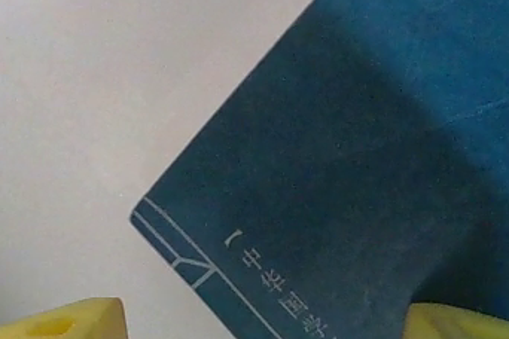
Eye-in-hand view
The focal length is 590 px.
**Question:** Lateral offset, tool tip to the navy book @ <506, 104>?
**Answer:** 3.1 centimeters right.

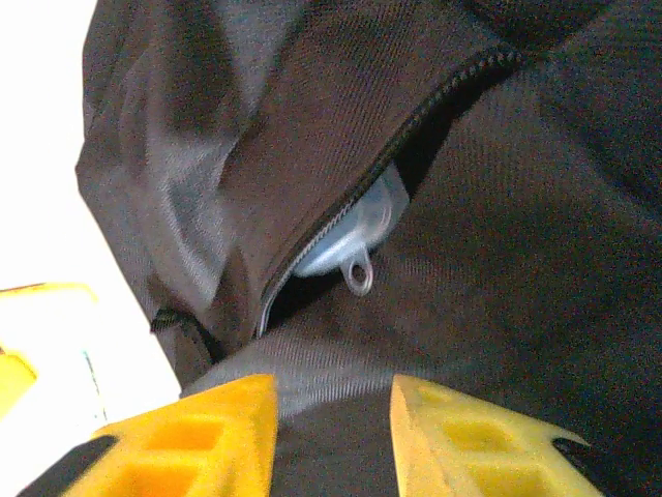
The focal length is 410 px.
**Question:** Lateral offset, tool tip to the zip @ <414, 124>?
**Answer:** 1.5 centimeters right.

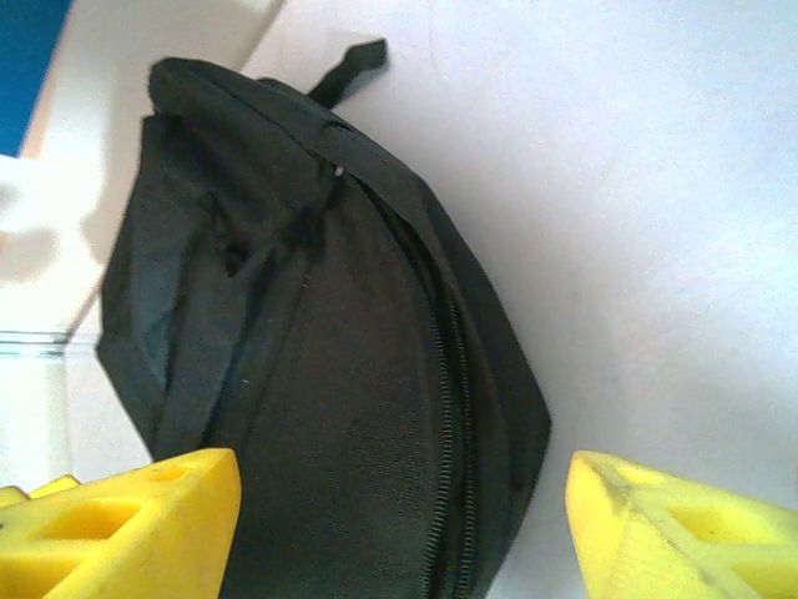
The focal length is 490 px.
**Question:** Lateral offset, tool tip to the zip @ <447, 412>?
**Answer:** 1.7 centimeters right.

